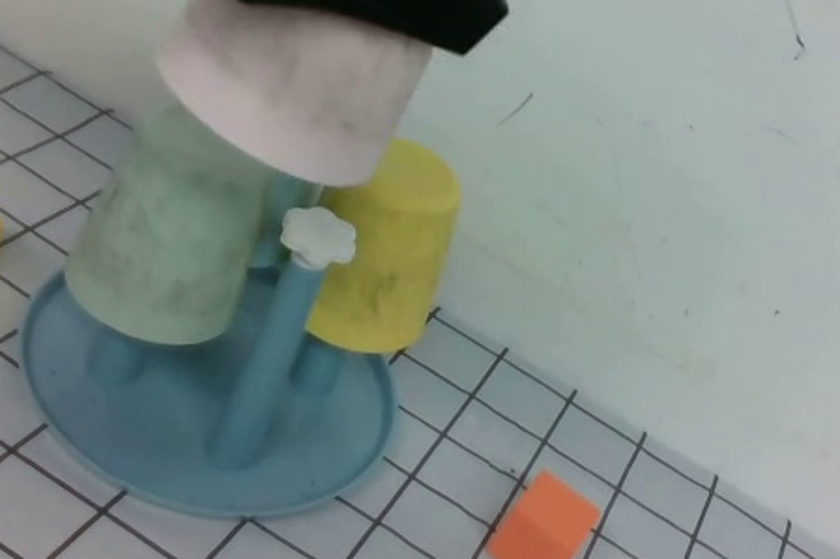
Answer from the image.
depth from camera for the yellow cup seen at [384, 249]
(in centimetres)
44
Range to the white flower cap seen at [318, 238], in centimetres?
39
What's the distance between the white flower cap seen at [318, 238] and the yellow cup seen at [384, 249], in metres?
0.05
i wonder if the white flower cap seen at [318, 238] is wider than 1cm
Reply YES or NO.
YES
